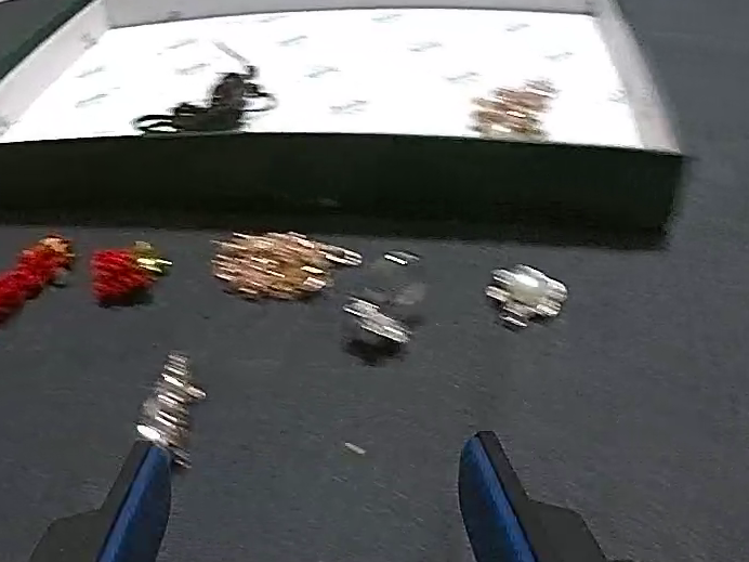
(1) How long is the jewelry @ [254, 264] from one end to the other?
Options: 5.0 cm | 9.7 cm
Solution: 5.0 cm
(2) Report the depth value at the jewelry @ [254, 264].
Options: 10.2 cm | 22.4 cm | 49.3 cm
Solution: 22.4 cm
